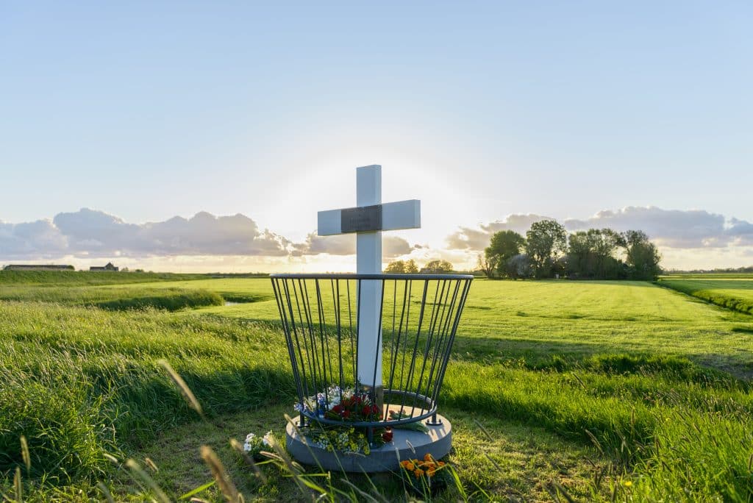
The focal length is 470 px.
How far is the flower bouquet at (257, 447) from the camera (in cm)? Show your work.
Edge pixels: (242, 446), (272, 446)
Real size ≈ 23.7 cm
Apparent size = 272 − 242 = 30 px
Depth = focal length × real size ÷ apparent size = 470 × 23.7 ÷ 30 = 371.3 cm
